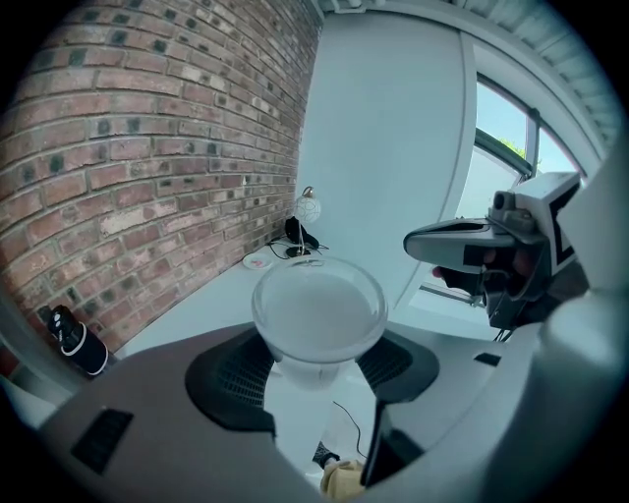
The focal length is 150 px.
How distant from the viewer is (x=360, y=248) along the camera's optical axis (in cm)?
105.4

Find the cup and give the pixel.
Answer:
[320, 312]

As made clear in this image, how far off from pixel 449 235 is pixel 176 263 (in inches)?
25.60

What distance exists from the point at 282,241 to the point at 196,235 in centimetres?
59.2

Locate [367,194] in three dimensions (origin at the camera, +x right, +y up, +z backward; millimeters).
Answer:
(344, 368, -900)

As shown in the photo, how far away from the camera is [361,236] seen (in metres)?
1.018

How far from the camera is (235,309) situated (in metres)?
0.472

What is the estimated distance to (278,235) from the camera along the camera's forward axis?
1.039 metres

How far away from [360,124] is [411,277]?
113.1cm

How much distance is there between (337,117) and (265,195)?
2.277ft

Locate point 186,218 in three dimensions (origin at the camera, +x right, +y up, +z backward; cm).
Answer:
(-41.7, 10.4, -39.1)

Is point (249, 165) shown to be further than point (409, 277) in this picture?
No

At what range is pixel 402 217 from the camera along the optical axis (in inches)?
34.65

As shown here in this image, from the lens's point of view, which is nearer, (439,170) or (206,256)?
(206,256)

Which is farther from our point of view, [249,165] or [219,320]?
[249,165]

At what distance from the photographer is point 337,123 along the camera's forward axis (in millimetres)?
777

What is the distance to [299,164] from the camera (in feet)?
3.171

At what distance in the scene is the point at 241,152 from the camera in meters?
0.504
